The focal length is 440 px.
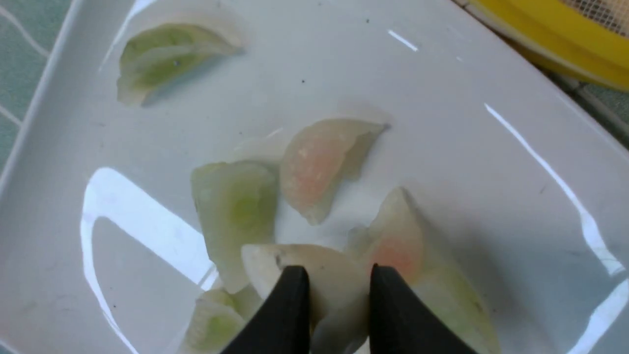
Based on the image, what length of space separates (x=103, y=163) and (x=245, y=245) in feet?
0.221

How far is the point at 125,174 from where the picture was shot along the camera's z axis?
0.182m

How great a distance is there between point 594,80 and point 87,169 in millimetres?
188

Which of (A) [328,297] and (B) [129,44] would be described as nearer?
(A) [328,297]

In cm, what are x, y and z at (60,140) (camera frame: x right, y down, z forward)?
(-10.2, -1.7, 18.0)

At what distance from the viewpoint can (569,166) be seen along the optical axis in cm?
15.4

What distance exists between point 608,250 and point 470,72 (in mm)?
83

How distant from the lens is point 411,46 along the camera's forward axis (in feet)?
0.492

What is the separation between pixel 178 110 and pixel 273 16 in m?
0.050

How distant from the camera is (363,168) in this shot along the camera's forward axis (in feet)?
0.543

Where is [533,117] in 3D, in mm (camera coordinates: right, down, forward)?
(72, -21, 148)

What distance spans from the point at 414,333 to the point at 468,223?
0.312 ft

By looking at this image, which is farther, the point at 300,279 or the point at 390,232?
the point at 390,232

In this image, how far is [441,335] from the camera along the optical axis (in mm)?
80

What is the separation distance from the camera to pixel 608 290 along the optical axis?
166 mm

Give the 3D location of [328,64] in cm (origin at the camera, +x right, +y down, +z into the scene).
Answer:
(0.5, -4.1, 15.6)

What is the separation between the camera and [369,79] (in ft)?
0.509

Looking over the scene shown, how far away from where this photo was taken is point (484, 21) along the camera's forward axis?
143 mm

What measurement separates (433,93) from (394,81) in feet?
0.045

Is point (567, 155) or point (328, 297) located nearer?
point (328, 297)

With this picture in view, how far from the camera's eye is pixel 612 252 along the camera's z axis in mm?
161
